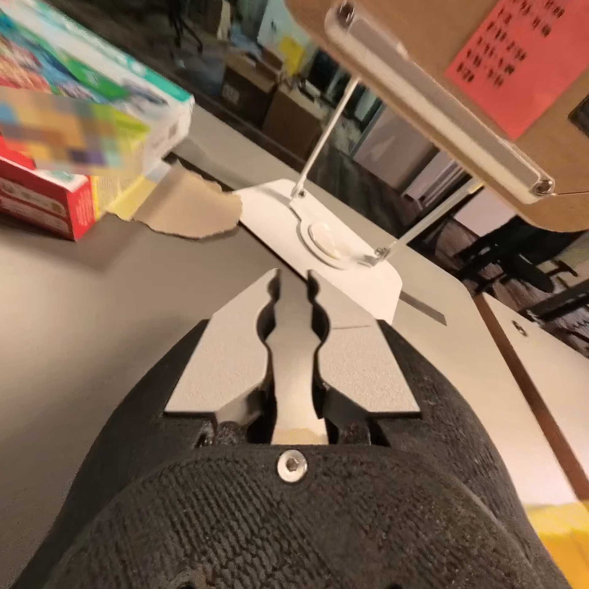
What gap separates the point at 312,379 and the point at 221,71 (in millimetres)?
3981

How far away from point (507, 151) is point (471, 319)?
1.014ft

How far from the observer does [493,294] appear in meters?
2.38

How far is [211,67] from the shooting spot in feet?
9.33

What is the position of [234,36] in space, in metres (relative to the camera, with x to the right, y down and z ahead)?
(-1.097, -4.685, 4.496)

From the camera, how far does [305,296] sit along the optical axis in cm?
23.7

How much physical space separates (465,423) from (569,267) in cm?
336.1

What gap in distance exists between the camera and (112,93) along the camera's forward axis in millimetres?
199

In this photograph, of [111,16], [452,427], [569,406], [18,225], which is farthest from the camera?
[111,16]

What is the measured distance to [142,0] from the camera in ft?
9.34

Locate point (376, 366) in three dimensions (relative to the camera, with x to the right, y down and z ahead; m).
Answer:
(0.025, 0.022, 0.076)

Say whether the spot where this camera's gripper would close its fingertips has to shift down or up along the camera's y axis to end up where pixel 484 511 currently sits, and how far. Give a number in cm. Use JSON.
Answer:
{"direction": "down", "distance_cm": 5.4}

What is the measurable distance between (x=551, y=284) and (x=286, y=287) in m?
2.92

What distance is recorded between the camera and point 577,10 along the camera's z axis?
6.43 inches

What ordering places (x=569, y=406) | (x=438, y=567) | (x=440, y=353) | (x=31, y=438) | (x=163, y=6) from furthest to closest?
(x=163, y=6), (x=569, y=406), (x=440, y=353), (x=31, y=438), (x=438, y=567)

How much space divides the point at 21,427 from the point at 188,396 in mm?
93

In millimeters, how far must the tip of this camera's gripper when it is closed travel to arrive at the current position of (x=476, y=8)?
222

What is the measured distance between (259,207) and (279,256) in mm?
70

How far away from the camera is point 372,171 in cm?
361.0

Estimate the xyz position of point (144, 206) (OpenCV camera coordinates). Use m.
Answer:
(-0.122, -0.071, 0.201)

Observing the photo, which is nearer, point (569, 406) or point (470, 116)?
point (470, 116)

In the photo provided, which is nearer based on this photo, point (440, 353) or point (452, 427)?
point (452, 427)

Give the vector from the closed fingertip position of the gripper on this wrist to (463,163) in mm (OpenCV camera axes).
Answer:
(139, -94, 49)

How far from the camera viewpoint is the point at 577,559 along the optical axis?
10.6 centimetres

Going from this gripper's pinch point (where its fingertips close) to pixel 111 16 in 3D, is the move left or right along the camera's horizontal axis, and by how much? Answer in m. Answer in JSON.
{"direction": "left", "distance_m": 1.649}

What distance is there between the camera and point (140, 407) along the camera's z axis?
65 millimetres

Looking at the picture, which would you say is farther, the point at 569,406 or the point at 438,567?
the point at 569,406
